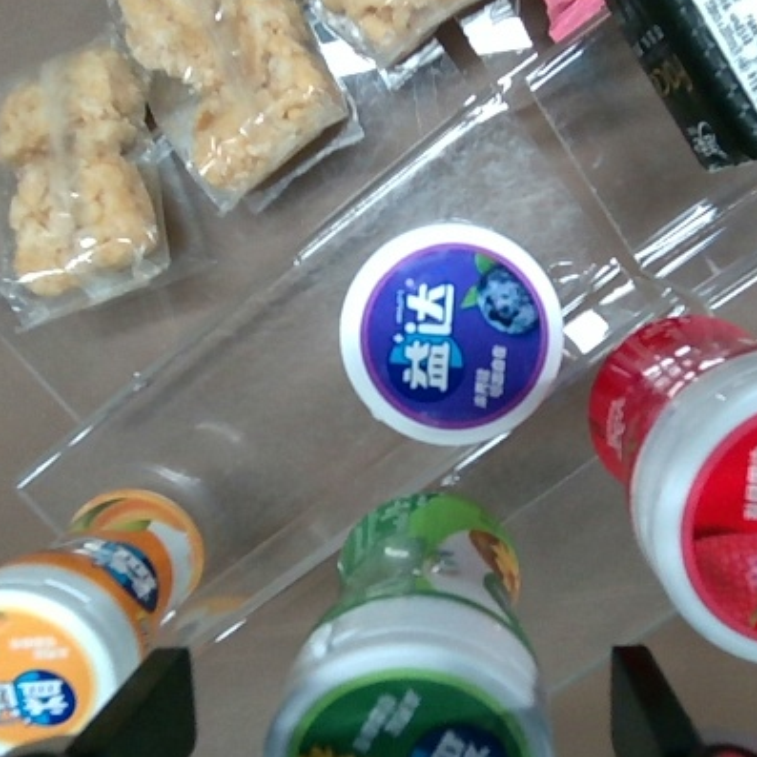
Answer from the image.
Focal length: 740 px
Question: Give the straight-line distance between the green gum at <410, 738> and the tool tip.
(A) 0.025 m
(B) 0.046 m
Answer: A

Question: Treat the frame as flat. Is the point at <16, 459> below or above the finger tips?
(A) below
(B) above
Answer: B

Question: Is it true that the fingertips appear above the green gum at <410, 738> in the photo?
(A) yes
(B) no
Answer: A

